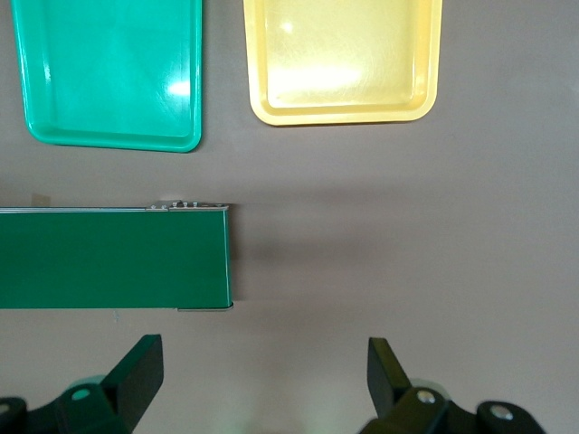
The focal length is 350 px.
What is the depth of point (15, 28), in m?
0.476
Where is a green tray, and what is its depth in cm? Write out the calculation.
Location: (111, 67)
Edge pixels: (21, 75), (200, 75)
Size in the image = 200 − 21 = 179 px
Real size ≈ 25.1 cm
Distance = focal length × real size ÷ size in the image = 350 × 25.1 ÷ 179 = 49.1 cm
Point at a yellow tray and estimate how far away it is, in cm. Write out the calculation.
Location: (330, 61)
Edge pixels: (248, 62), (437, 62)
Size in the image = 437 − 248 = 189 px
Real size ≈ 26.6 cm
Distance = focal length × real size ÷ size in the image = 350 × 26.6 ÷ 189 = 49.3 cm
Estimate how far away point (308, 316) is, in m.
0.605
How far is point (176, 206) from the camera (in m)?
0.509
